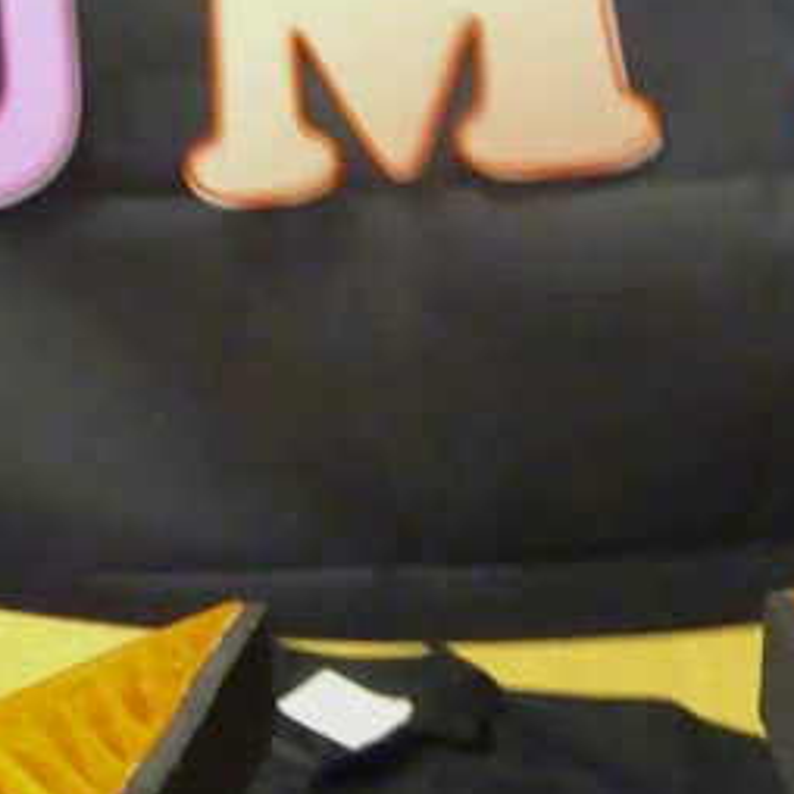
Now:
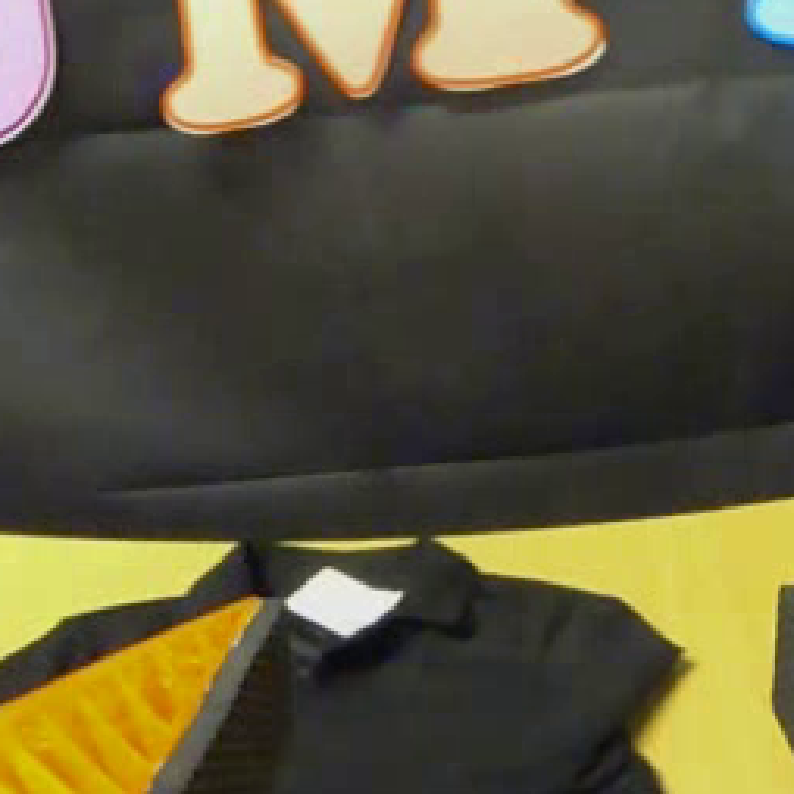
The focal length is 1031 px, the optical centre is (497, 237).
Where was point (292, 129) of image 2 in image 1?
[325, 207]
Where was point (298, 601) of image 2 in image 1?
[296, 700]
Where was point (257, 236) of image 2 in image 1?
[279, 316]
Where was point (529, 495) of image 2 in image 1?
[551, 603]
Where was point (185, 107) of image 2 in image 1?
[213, 175]
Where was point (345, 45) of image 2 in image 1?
[386, 120]
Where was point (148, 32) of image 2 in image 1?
[179, 92]
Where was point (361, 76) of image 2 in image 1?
[401, 155]
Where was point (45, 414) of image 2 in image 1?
[34, 488]
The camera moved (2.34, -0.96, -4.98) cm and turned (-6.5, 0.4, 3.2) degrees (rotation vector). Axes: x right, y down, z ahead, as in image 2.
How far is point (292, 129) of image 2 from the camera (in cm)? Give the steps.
Same point in image 1: (325, 207)
Lens distortion: too large to triangulate
Depth by eye ≈ 79.8 cm
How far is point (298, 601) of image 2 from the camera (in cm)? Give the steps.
Same point in image 1: (296, 700)
Lens distortion: too large to triangulate
Depth by eye ≈ 61.2 cm
